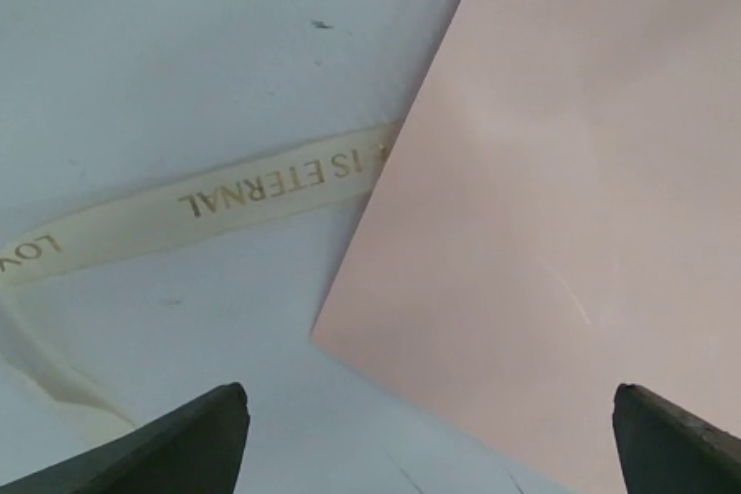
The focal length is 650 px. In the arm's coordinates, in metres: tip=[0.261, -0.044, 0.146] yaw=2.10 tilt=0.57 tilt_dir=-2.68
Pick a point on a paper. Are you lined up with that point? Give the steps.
Paper: pixel (671, 175)
Where the gripper would land: (418, 274)
Error right in the picture ~ 0.100 m
Error up in the picture ~ 0.040 m
Picture right, in the arm's axes = (cos(yaw), sin(yaw)) = (cos(2.10), sin(2.10)) = (-0.505, 0.863)
Picture up, in the arm's axes = (-sin(yaw), cos(yaw)) = (-0.863, -0.505)
Move = error right * picture right + error up * picture up = 0.100 * (-0.505, 0.863) + 0.040 * (-0.863, -0.505) = (-0.085, 0.066) m
New position = tip + move = (0.261, -0.044) + (-0.085, 0.066) = (0.176, 0.022) m
Distance to move = sqrt((-0.085)**2 + 0.066**2) = 0.108 m
Lined up (within 0.02 m)? 0.108 >= 0.02, so no
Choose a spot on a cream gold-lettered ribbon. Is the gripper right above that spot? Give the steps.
Cream gold-lettered ribbon: pixel (330, 170)
Where the gripper would land: (418, 274)
Error right in the picture ~ -0.034 m
Error up in the picture ~ 0.042 m
Picture right, in the arm's axes = (cos(yaw), sin(yaw)) = (cos(2.10), sin(2.10)) = (-0.505, 0.863)
Picture up, in the arm's axes = (-sin(yaw), cos(yaw)) = (-0.863, -0.505)
Move = error right * picture right + error up * picture up = -0.034 * (-0.505, 0.863) + 0.042 * (-0.863, -0.505) = (-0.019, -0.051) m
New position = tip + move = (0.261, -0.044) + (-0.019, -0.051) = (0.242, -0.095) m
Distance to move = sqrt((-0.019)**2 + (-0.051)**2) = 0.054 m
Lined up (within 0.02 m)? 0.054 >= 0.02, so no
